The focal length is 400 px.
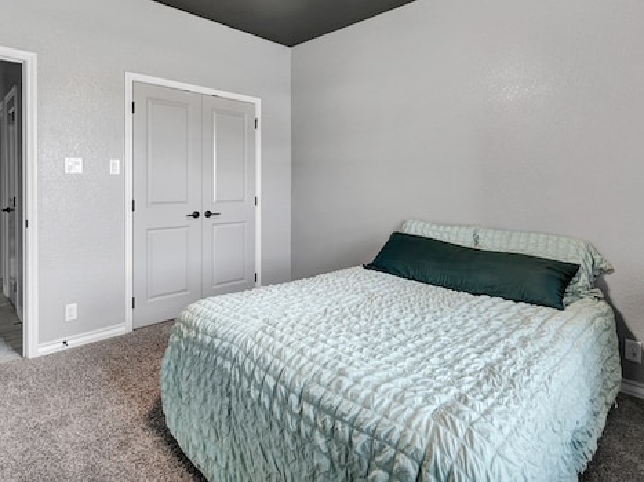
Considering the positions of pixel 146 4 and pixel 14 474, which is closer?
pixel 14 474

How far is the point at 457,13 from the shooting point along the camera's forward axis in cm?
286

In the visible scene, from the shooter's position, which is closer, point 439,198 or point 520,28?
point 520,28

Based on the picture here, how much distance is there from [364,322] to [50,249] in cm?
234

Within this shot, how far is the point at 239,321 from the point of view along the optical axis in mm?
1647

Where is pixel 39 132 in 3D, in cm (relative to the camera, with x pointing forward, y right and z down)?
(268, -189, -73)

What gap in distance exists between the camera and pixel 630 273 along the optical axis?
7.46 feet

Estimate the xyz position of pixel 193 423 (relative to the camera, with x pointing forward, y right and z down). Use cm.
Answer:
(166, -52, 74)

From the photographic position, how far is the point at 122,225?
3.13 meters

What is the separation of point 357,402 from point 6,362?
8.81 ft

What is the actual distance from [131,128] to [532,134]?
2.88 m

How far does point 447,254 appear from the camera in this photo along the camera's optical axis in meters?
2.56

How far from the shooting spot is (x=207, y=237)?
3.70 meters

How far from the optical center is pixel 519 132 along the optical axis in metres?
2.61

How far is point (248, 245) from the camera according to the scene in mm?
4036

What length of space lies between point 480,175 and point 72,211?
2893 millimetres

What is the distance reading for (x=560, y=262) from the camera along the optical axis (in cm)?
225

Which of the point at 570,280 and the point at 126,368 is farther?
the point at 126,368

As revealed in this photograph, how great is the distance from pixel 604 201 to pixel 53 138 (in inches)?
138

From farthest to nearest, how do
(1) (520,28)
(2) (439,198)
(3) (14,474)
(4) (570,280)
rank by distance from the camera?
(2) (439,198)
(1) (520,28)
(4) (570,280)
(3) (14,474)

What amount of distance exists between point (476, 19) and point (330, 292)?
218cm

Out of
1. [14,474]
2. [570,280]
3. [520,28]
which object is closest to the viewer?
[14,474]

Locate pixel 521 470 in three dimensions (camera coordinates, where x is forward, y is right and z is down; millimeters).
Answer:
(957, 465, 532)
